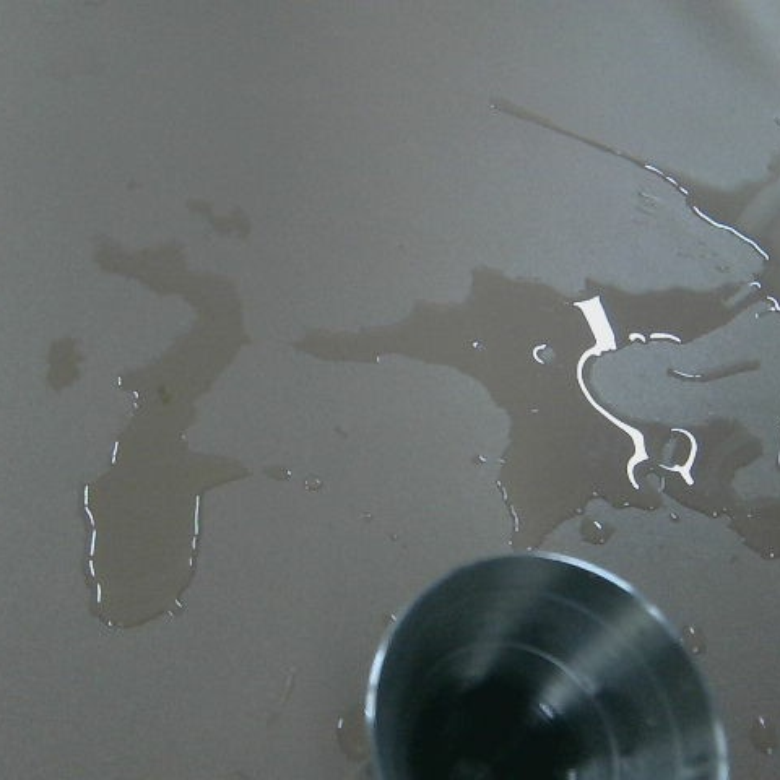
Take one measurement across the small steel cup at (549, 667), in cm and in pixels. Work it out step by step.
True span ≈ 4.5 cm
Endpoints: (372, 667), (694, 667)
Span in the image = 694 - 372 = 322 px
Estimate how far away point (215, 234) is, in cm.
30.4
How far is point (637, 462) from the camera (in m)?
0.265
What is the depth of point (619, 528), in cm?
24.9
